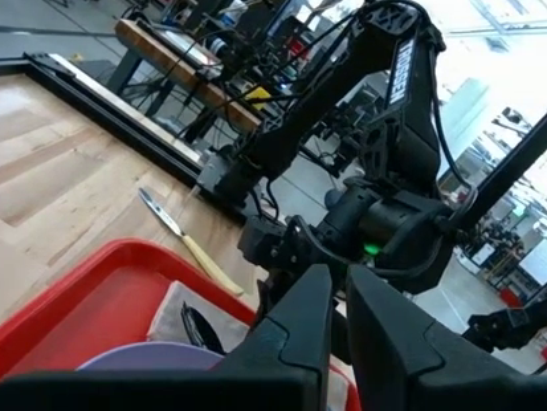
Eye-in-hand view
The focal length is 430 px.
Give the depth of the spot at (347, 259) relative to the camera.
Approximately 15.1 inches
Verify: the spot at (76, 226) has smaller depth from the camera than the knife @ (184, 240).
Yep
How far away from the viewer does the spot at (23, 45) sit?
Approximately 123.3 inches
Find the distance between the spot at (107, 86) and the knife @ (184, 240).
Approximately 52.7 inches
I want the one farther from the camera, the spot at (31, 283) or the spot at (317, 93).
The spot at (317, 93)
